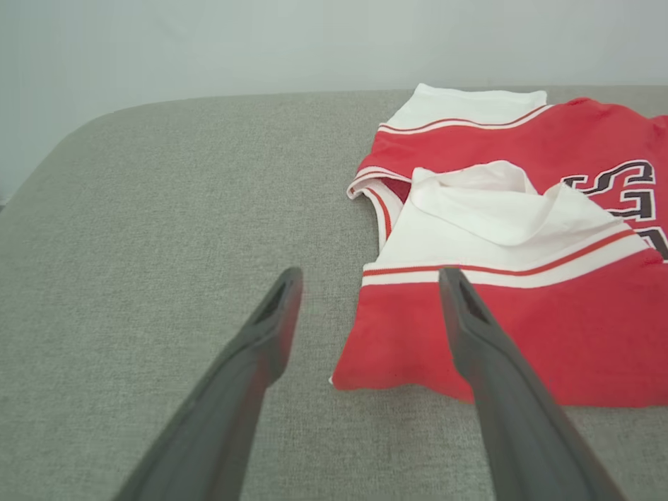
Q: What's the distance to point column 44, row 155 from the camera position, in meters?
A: 0.627 m.
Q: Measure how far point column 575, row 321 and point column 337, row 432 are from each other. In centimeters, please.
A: 12.9 cm.
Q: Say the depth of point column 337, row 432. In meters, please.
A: 0.160 m.
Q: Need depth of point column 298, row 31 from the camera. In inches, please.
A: 17.9 in.
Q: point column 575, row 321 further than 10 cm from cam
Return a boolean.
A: True
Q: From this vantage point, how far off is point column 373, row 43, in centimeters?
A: 45.9 cm.
